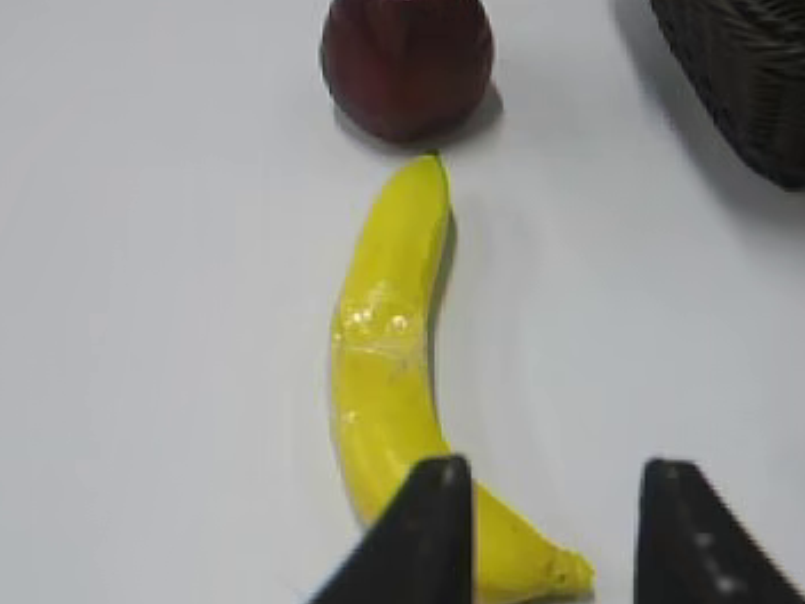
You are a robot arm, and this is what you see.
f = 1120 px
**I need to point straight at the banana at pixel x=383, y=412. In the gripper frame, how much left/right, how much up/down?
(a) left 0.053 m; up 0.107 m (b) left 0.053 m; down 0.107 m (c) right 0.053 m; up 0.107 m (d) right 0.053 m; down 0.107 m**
b

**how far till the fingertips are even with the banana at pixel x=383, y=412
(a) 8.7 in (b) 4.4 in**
a

